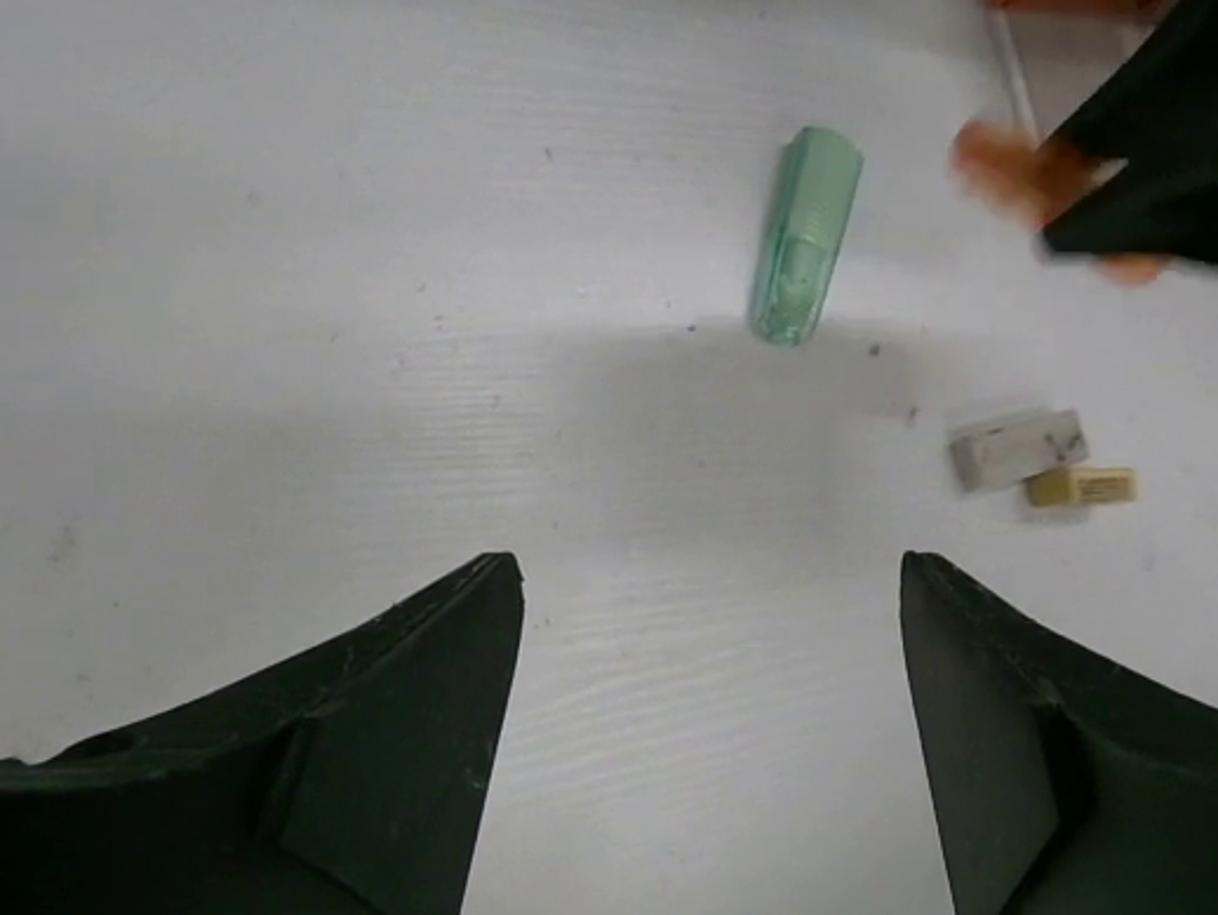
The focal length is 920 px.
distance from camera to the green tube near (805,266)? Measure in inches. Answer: 12.6 inches
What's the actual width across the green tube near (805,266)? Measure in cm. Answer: 2.8 centimetres
